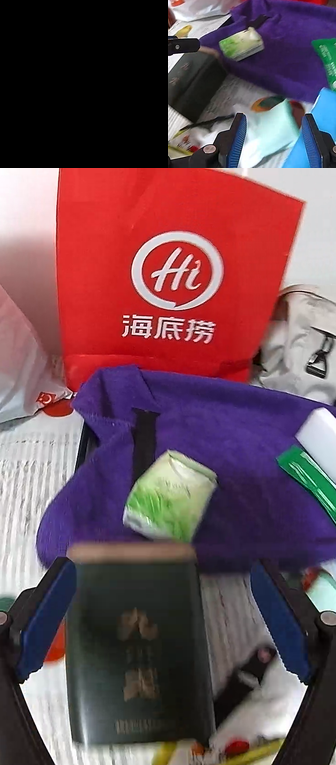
Query: What is the Euclidean distance between the crumpled purple towel at [292, 54] and the pale mint pouch at [271, 135]? Roughly is fine.
Result: Roughly 6 inches.
Query: Estimate the distance that separates pixel [242, 19] and the green tissue pack at [242, 44]. Roughly is fine.
Result: Roughly 4 inches.
Query: Work out whether pixel [237, 148] or the green tissue pack at [242, 44] is the more distant one.
Result: The green tissue pack at [242, 44].
Query: Range to the pale mint pouch at [271, 135]? Roughly is fine.
Result: Roughly 9 inches.
Query: Determine the distance from pixel [289, 7] to pixel [237, 148]. Roughly is fine.
Result: Roughly 14 inches.
Query: Quick one: the crumpled purple towel at [292, 54] or pixel [289, 7], which is farther out from the camera?
Result: Pixel [289, 7].
Query: For this image, determine the depth of pixel [301, 109]. Roughly is fine.
Result: Roughly 9 inches.
